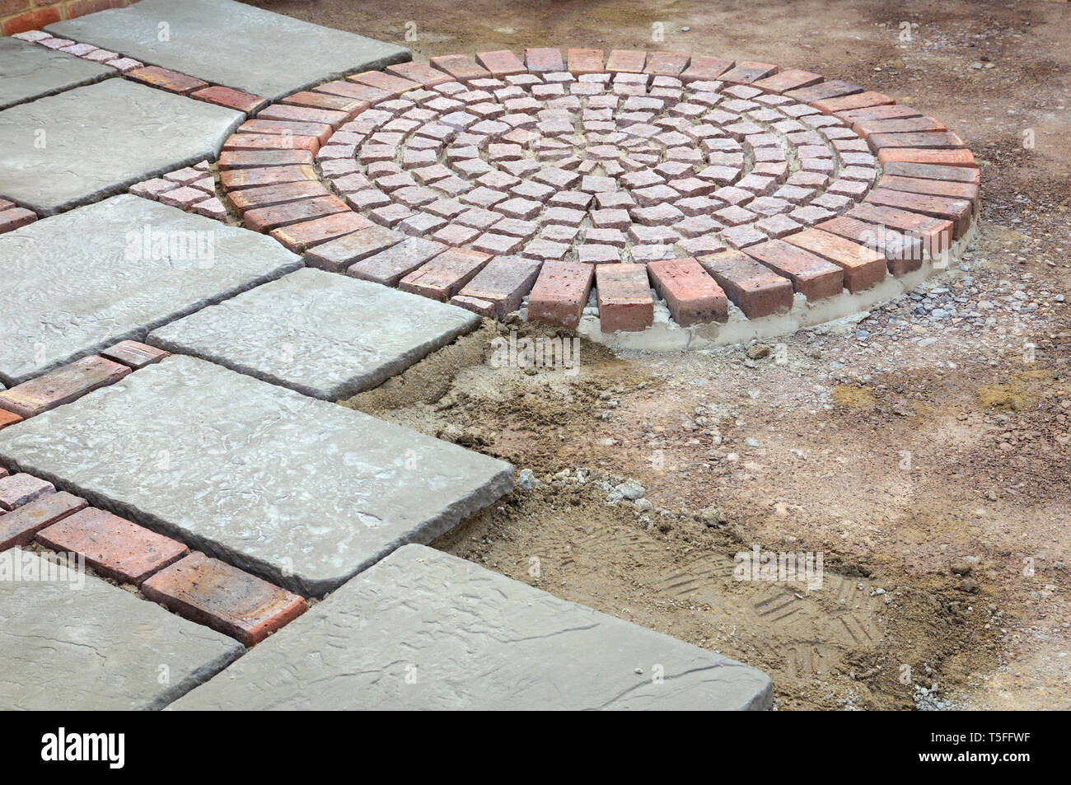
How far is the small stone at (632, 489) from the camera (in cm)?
294.1
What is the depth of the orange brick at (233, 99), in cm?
495.3
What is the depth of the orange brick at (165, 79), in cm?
512.9
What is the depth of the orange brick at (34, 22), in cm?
566.8
